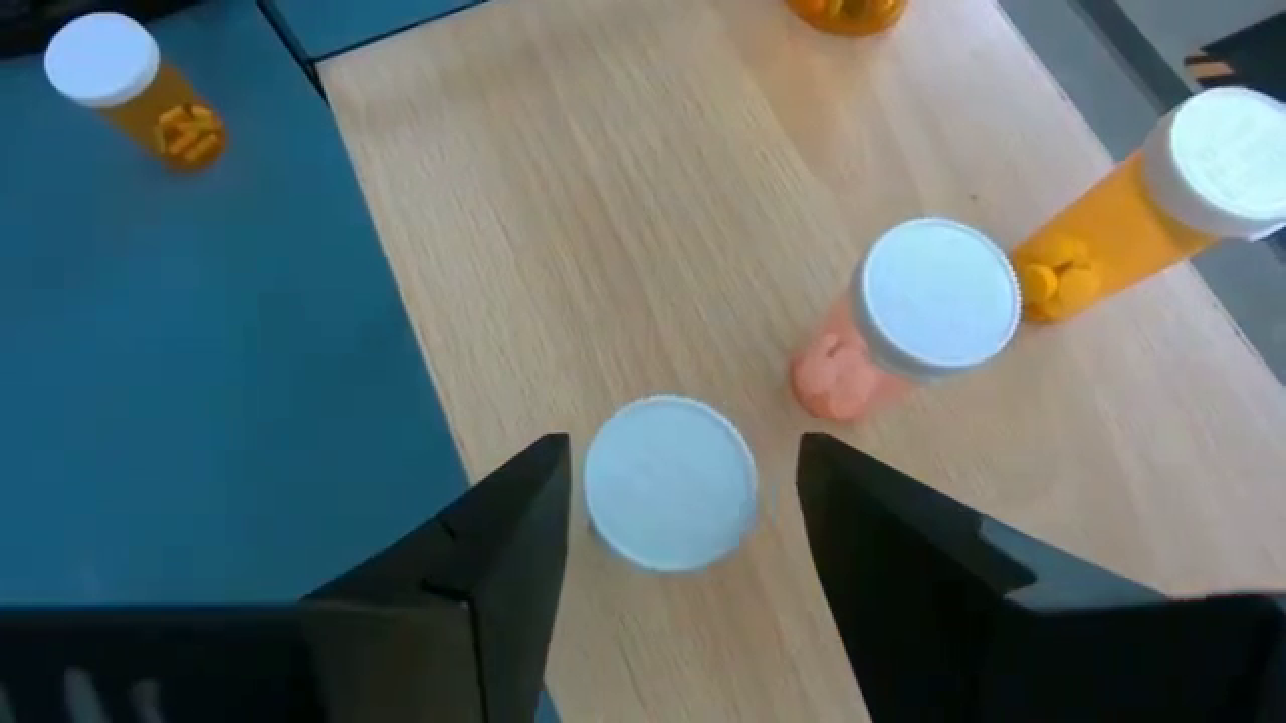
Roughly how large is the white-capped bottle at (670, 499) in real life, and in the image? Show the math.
Real size ≈ 2.6 cm
Edges: (670, 394), (670, 571)
Size in pixels = 571 - 394 = 177 px
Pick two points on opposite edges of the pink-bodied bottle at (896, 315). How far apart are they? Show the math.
Real size ≈ 2.3 cm
Edges: (868, 252), (925, 381)
Size in pixels = sqrt((925 - 868)^2 + (381 - 252)^2) = 141 px
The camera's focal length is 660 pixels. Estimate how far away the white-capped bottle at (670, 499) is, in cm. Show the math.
Depth = focal length * real size / size in pixels = 660 * 2.6 / 177 = 9.7 cm
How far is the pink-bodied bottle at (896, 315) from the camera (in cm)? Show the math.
Depth = focal length * real size / size in pixels = 660 * 2.3 / 141 = 10.8 cm
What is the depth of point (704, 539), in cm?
9.5
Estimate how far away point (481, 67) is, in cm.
19.3
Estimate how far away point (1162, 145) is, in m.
0.116
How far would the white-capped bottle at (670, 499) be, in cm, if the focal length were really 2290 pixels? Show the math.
Depth = focal length * real size / size in pixels = 2290 * 2.6 / 177 = 33.6 cm
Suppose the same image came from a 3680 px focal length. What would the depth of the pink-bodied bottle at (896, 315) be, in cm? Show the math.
Depth = focal length * real size / size in pixels = 3680 * 2.3 / 141 = 60.0 cm
